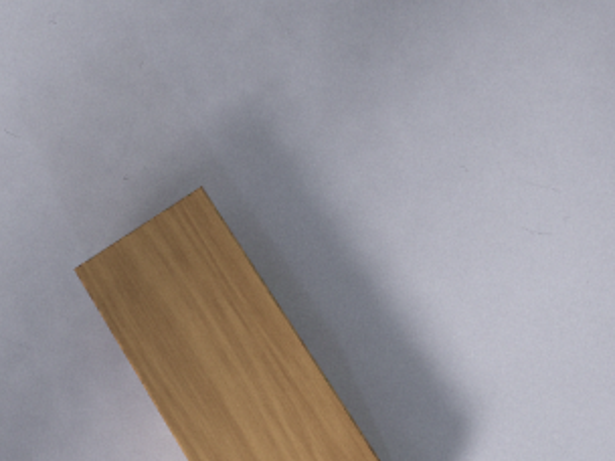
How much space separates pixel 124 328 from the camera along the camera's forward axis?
243mm

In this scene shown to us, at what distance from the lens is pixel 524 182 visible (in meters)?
0.277

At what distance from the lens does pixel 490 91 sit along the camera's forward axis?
0.935 ft

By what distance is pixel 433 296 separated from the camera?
0.886ft

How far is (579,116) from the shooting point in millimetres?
282

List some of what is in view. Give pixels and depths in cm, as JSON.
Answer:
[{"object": "block", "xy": [251, 411], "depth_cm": 23.5}]

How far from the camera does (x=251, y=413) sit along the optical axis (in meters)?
0.235

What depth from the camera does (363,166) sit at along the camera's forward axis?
0.281 meters

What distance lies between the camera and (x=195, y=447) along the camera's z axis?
234mm
